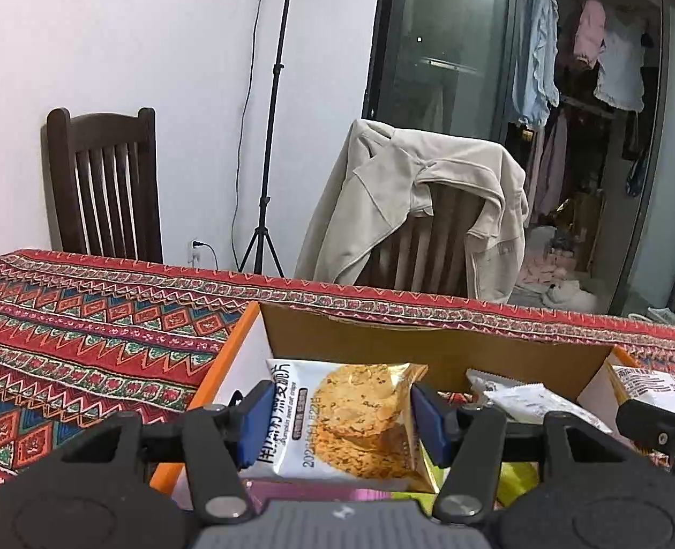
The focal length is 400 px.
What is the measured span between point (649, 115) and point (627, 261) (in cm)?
127.3

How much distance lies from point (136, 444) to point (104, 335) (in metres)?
0.327

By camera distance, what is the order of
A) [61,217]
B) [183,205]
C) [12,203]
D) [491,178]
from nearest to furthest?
[12,203], [61,217], [491,178], [183,205]

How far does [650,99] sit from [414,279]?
2.660 m

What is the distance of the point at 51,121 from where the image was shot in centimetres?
53.0

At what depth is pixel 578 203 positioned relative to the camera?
336.0 cm

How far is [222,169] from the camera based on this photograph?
1.469m

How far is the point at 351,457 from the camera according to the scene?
125mm

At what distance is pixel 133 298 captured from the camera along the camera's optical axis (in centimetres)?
42.6

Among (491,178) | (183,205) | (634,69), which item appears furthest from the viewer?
(634,69)

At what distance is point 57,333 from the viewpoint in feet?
1.085

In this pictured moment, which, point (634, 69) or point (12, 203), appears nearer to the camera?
point (12, 203)

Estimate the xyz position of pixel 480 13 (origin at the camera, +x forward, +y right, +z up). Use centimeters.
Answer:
(157.0, 68.8, 129.1)

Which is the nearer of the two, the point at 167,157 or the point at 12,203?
the point at 12,203

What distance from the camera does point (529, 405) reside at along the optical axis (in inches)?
9.75

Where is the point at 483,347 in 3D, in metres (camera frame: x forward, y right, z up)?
(0.308, 0.119, -0.059)

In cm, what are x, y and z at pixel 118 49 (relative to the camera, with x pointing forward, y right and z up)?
(70.1, -49.5, 51.4)

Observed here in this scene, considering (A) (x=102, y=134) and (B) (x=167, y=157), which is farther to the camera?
(B) (x=167, y=157)

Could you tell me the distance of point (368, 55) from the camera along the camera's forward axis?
1569 mm

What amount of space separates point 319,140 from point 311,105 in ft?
0.505

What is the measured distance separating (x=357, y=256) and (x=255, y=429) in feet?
2.971

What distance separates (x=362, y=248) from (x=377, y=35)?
1168 millimetres

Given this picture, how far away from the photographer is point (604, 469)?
0.190 feet
